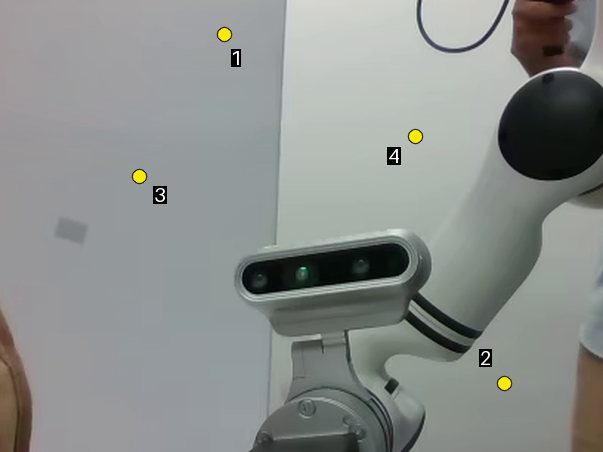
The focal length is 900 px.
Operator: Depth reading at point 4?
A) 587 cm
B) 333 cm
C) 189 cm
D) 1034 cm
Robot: C
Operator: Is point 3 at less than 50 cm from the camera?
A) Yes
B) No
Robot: B
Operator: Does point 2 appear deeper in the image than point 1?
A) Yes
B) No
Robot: A
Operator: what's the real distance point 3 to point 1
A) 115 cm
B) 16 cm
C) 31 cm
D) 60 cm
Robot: B
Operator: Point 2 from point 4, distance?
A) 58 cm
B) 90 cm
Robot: A
